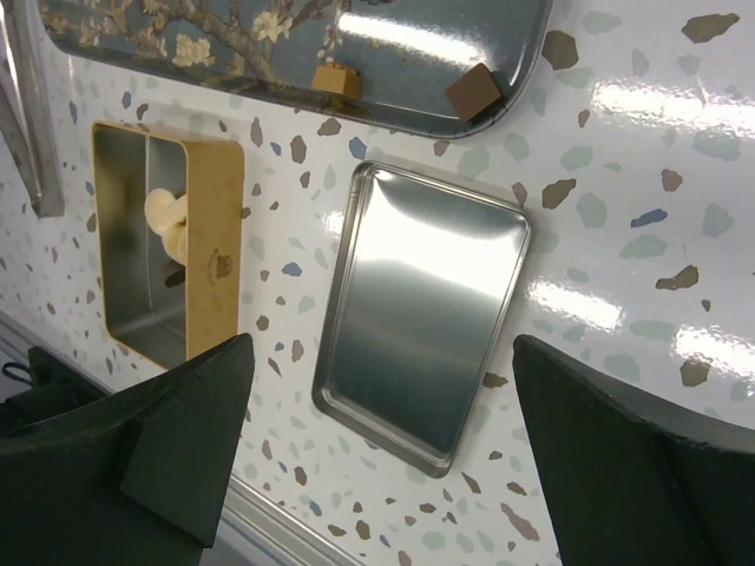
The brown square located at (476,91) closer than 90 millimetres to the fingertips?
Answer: no
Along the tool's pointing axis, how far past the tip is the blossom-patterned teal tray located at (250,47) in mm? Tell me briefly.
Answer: Roughly 250 millimetres ahead of the tips.
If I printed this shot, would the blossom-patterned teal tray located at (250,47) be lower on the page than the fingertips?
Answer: No.
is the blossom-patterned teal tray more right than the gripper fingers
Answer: no
